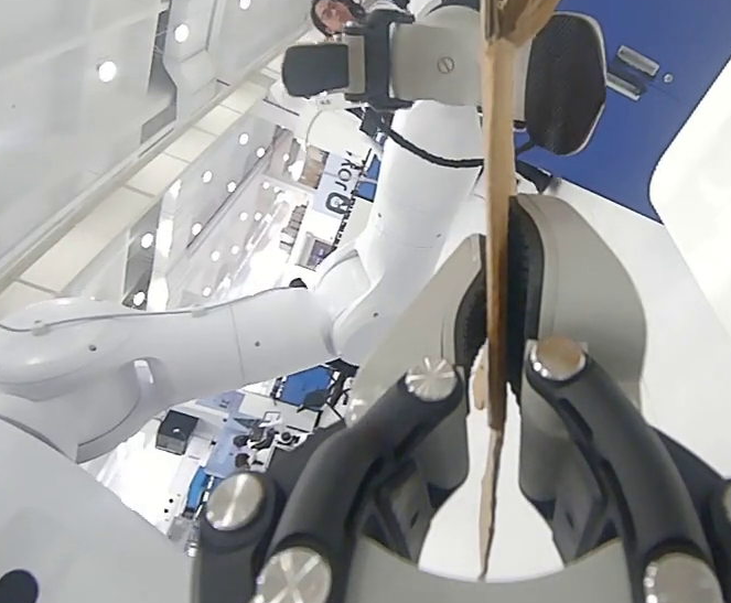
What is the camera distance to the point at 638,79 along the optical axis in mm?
1085

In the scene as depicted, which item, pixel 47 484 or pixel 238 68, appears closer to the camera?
pixel 47 484

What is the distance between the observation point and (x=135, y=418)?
53.9 cm

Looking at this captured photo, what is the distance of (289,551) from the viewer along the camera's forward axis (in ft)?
0.22

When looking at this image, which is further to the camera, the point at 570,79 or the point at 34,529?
the point at 34,529

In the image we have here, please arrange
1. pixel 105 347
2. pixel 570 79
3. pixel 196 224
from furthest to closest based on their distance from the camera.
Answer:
pixel 196 224 > pixel 105 347 > pixel 570 79

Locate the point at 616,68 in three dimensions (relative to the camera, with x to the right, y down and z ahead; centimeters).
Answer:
(57.7, -53.0, 108.5)

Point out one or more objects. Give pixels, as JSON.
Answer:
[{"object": "cardboard", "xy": [494, 139]}]

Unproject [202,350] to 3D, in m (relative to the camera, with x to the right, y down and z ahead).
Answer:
(-0.145, 0.044, 0.539)

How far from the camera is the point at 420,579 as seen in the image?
0.07 m

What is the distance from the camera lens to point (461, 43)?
246 millimetres

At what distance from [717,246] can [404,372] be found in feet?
1.57

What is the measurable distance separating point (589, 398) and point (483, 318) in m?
0.04

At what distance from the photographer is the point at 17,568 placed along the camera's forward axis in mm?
330

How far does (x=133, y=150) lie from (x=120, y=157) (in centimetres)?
17.9

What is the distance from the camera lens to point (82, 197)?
219.61 inches

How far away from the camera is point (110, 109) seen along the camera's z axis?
18.405 feet

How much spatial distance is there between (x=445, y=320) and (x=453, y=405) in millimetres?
24
